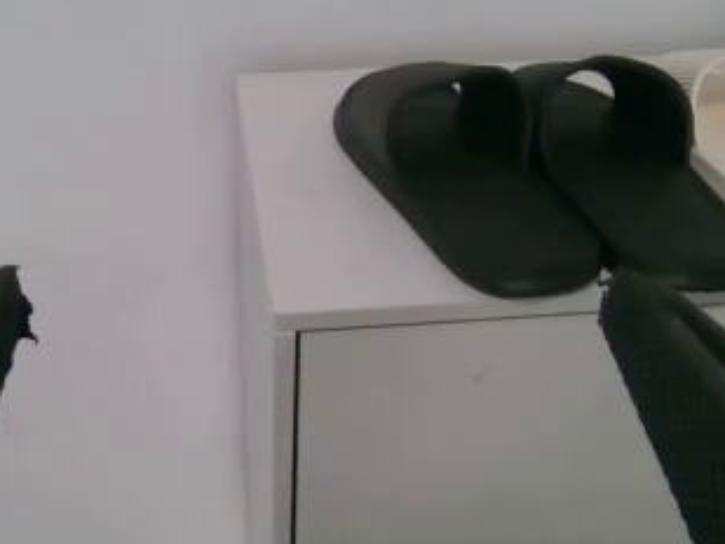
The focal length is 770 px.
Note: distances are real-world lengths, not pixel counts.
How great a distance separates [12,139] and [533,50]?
1.374 ft

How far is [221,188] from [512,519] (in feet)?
1.139

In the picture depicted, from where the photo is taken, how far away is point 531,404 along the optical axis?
0.397 meters

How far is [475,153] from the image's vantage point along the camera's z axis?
43.6 centimetres

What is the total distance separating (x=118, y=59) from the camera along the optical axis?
1.843ft

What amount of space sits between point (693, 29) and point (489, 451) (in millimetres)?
435

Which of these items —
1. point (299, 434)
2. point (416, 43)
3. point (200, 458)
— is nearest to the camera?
point (299, 434)

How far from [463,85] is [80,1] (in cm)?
28.2

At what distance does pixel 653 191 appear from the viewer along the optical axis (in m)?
0.421

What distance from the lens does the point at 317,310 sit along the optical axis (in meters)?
0.329

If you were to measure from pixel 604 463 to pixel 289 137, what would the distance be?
0.871 feet

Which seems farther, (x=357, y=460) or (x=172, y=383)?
(x=172, y=383)

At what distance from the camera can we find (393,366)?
0.356 meters

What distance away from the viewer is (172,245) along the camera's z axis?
2.135ft

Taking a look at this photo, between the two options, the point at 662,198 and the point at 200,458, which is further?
the point at 200,458

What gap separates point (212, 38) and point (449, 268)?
1.025 feet

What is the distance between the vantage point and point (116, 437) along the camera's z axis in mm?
754

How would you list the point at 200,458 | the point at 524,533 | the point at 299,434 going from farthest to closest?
1. the point at 200,458
2. the point at 524,533
3. the point at 299,434

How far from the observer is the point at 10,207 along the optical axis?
0.599 meters

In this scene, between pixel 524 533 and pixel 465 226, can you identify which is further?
pixel 524 533

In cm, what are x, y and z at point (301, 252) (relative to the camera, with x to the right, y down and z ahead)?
(-3.1, -0.9, 36.5)

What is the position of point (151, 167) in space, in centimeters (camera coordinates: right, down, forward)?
(-17.4, -8.5, 61.0)

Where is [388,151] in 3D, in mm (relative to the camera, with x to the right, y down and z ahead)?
(12, -64, 415)
